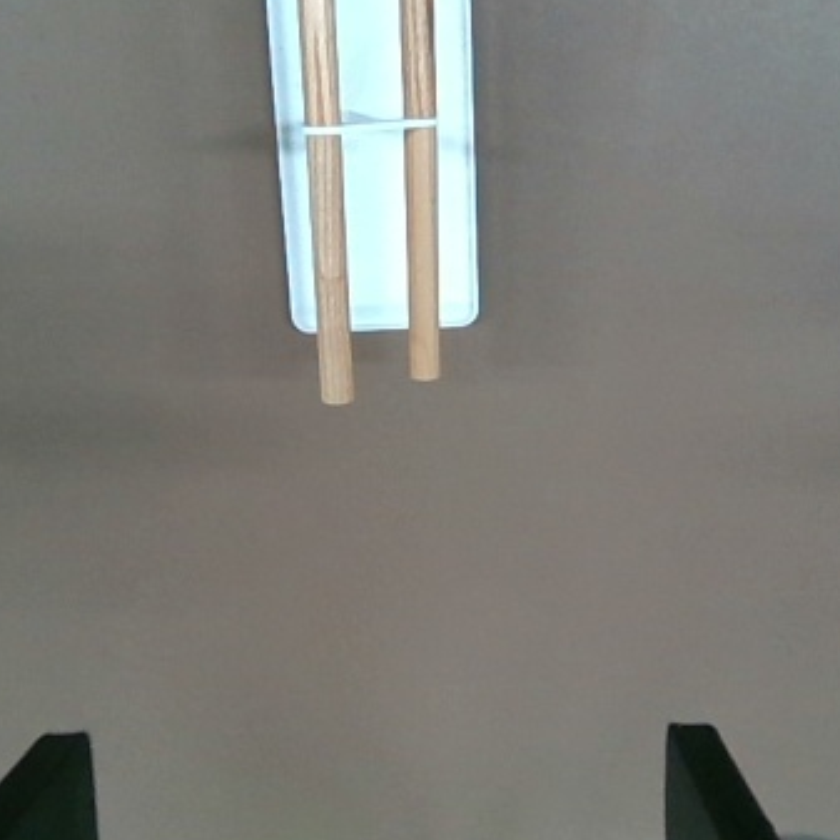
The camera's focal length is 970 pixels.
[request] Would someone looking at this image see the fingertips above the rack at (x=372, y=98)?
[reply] No.
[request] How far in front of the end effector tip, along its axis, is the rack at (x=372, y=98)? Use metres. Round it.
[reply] That'd be 0.35 metres.
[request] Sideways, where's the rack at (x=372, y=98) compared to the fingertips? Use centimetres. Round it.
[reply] Probably 3 centimetres to the left.
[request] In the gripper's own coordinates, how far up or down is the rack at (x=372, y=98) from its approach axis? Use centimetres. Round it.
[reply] The gripper should go 18 centimetres up.
